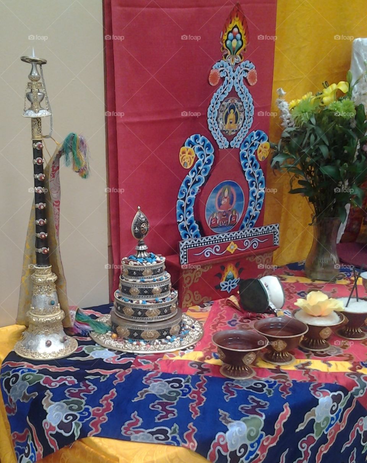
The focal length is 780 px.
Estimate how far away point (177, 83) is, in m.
1.654
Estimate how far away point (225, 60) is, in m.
1.704
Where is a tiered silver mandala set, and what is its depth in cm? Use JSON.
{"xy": [146, 304], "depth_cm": 146.8}
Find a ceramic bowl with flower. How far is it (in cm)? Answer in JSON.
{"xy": [319, 318], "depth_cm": 148.3}
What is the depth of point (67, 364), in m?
1.405
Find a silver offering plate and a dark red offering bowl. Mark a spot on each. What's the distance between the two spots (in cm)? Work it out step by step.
Silver offering plate: at (151, 347), depth ≈ 146.1 cm
Dark red offering bowl: at (238, 351), depth ≈ 133.4 cm
Difference across the image ≈ 15.5 cm
Depth difference = 146.1 - 133.4 = 12.7 cm
Total distance = √(difference across the image² + depth difference²) = √(15.5² + 12.7²) = 20.0 cm
